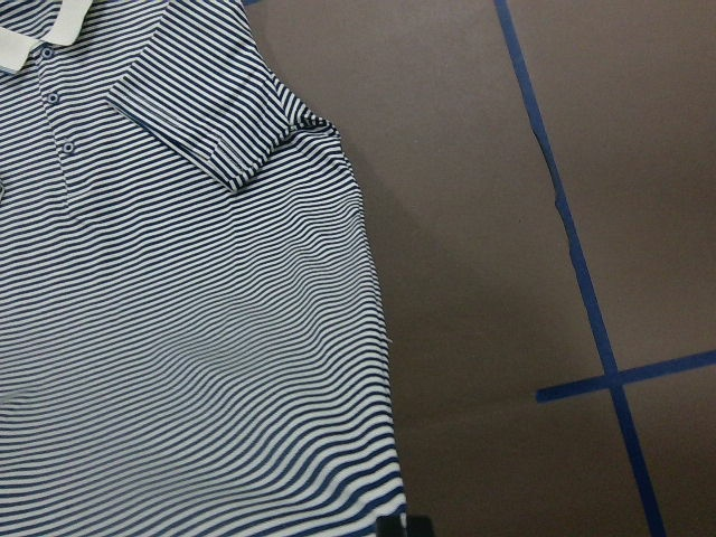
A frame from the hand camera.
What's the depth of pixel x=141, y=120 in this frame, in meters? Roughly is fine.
0.43
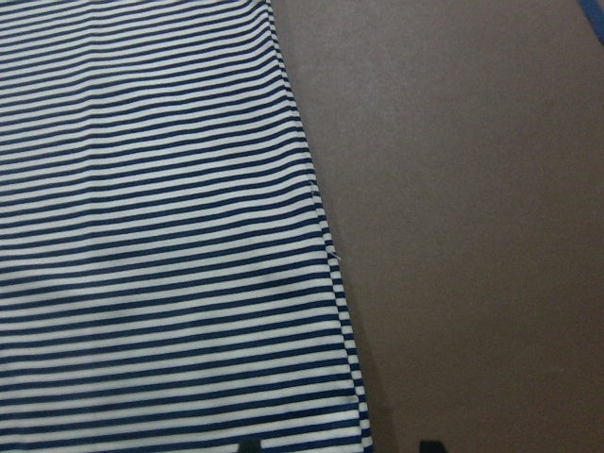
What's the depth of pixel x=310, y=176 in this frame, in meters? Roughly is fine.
0.22
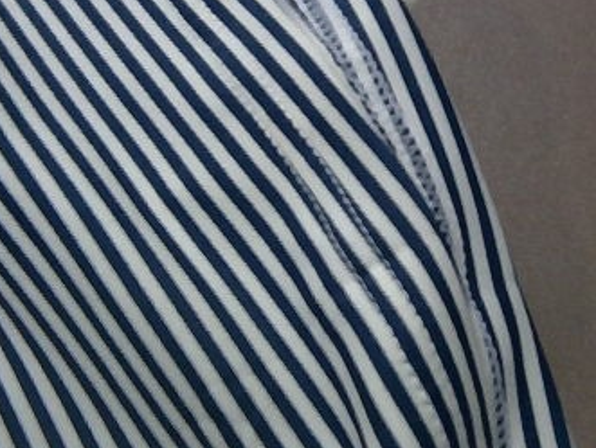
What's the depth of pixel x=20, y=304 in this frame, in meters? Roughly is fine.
0.19
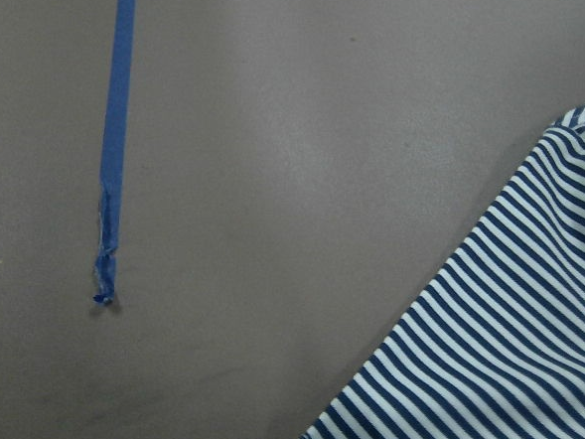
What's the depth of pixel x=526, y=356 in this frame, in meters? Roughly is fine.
0.18
